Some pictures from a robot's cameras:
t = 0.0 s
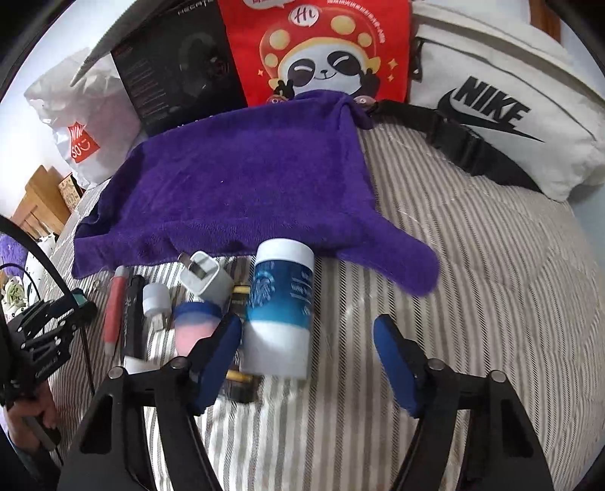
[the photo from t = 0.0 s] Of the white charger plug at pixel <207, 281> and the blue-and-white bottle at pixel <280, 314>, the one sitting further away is the white charger plug.
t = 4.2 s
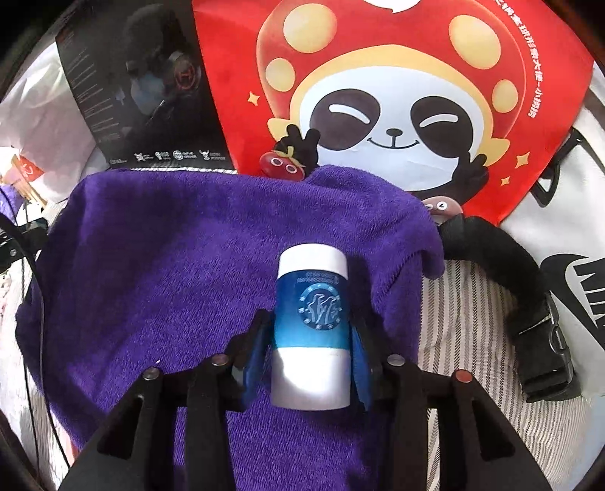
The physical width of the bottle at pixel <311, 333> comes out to 0.032 m.
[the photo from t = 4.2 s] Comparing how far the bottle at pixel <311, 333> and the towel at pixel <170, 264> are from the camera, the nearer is the bottle.
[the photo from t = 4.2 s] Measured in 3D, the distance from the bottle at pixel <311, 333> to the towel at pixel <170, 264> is 0.113 m.
